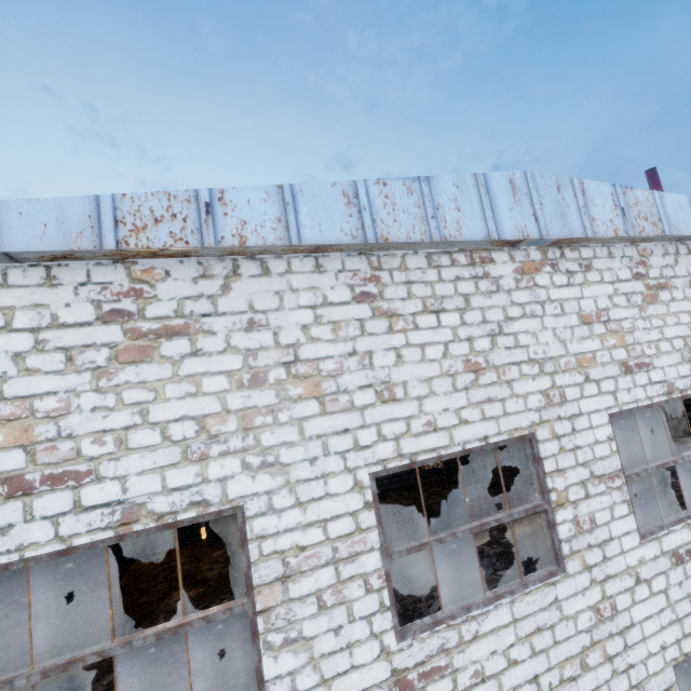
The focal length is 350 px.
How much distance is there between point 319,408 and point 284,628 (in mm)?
2541

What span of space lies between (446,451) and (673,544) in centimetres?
466

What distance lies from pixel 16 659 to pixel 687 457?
471 inches

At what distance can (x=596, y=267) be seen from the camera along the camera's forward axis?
6.54 meters

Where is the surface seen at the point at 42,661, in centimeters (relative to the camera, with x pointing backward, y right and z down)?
(-609, -534, 557)

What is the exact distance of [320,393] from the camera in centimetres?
460

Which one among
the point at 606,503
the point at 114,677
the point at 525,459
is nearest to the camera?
the point at 606,503

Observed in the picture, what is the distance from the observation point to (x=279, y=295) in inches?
184

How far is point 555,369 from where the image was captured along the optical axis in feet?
19.1

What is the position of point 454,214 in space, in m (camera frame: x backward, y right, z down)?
(-5.38, 1.69, -2.04)

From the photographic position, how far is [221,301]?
4434 millimetres

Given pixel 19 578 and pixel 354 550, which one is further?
pixel 19 578

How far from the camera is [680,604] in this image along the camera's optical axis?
226 inches

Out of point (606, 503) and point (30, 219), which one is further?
point (606, 503)

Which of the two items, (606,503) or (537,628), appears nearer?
(537,628)

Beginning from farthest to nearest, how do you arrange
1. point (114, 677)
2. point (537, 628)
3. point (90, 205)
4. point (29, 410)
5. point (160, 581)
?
point (160, 581) > point (114, 677) > point (537, 628) > point (90, 205) > point (29, 410)

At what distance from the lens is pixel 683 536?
6023mm

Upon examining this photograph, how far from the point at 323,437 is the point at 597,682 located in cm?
549

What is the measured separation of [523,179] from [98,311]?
22.0 feet

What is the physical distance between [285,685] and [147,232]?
542cm

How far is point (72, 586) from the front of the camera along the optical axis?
7.37m

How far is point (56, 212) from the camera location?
3.79m

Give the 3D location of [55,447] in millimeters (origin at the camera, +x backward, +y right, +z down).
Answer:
(-3678, -3086, 1086)
